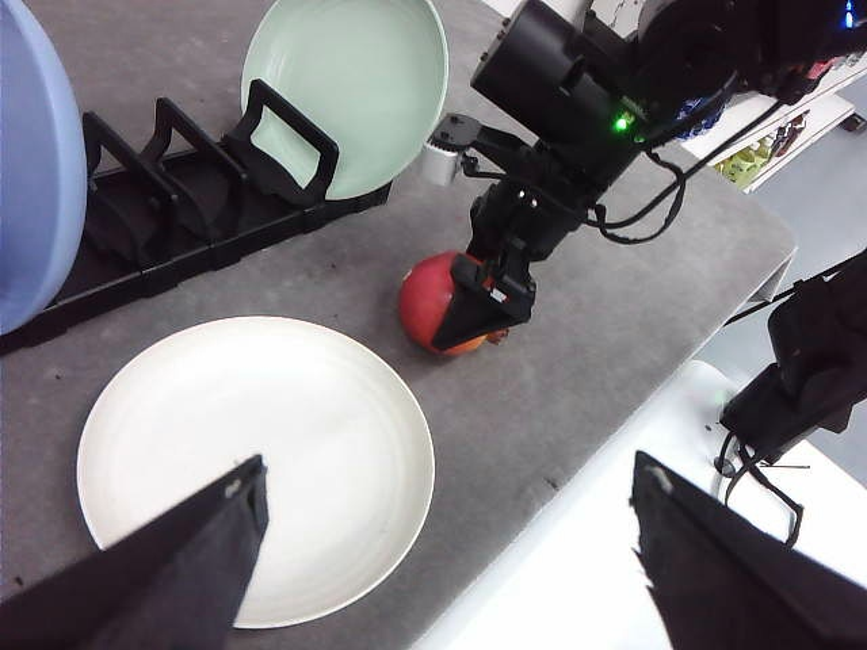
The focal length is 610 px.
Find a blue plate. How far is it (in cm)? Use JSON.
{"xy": [27, 163], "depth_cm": 35.7}
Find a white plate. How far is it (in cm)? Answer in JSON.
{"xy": [285, 420], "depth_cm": 40.9}
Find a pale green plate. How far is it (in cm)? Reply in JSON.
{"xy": [354, 88], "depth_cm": 55.4}
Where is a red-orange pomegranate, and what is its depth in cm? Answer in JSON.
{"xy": [431, 305], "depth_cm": 45.6}
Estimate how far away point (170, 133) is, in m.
0.488
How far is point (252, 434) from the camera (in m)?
0.395
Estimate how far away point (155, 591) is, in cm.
8.2
